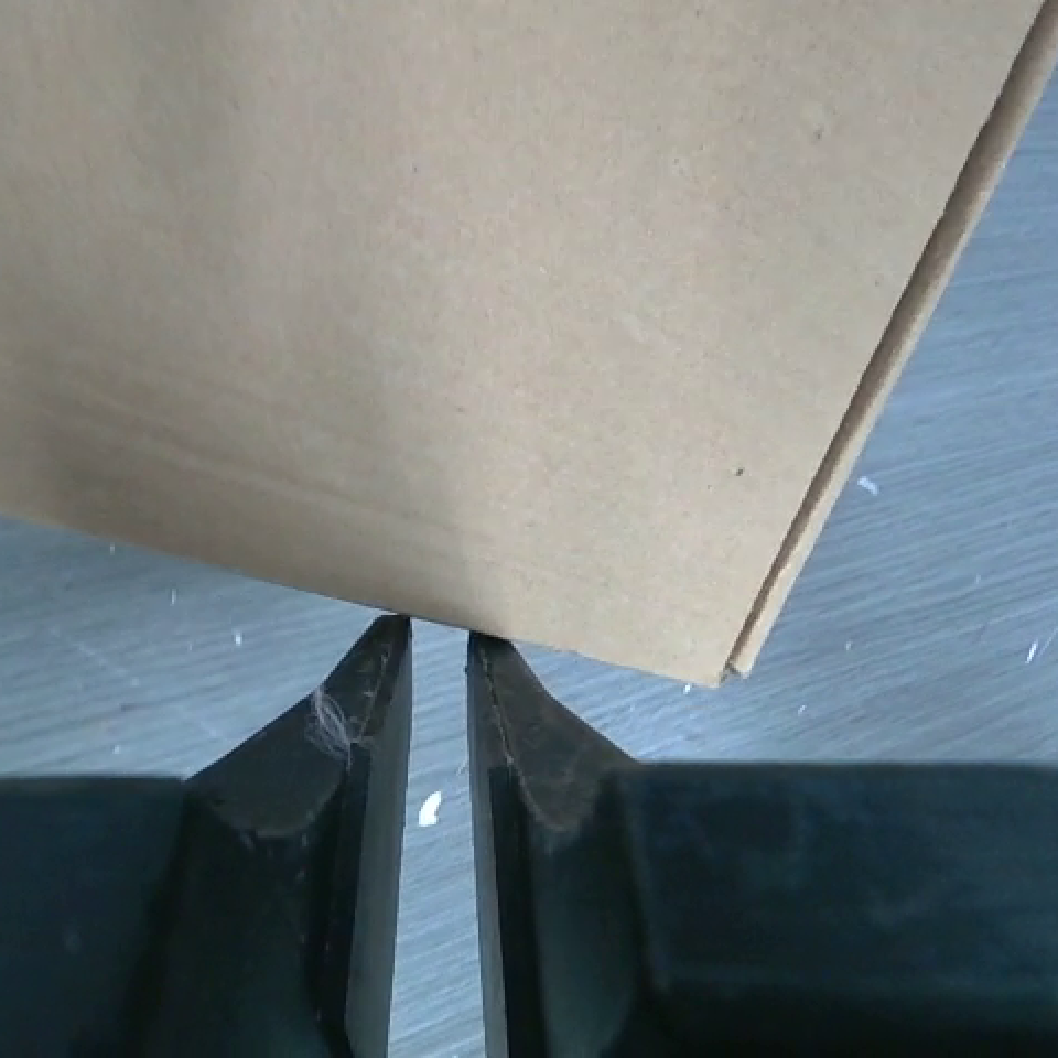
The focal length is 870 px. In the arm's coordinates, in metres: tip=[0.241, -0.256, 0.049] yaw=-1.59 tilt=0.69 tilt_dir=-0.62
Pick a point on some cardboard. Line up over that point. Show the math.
Cardboard: pixel (494, 318)
Going straight down, the gripper lands at: (353, 557)
Error right in the picture: about -0.001 m
Error up in the picture: about 0.054 m
Picture right, in the arm's axes = (cos(yaw), sin(yaw)) = (cos(-1.59), sin(-1.59)) = (-0.019, -1.000)
Picture up, in the arm's axes = (-sin(yaw), cos(yaw)) = (1.000, -0.019)
Move = error right * picture right + error up * picture up = -0.001 * (-0.019, -1.000) + 0.054 * (1.000, -0.019) = (0.054, 0.000) m
Goal = tip + move = (0.241, -0.256) + (0.054, 0.000) = (0.295, -0.256) m
Length of the move = sqrt(0.054^2 + 0.000^2) = 0.054 m
Already lined up (within 0.02 m)? 0.054 >= 0.02, so no
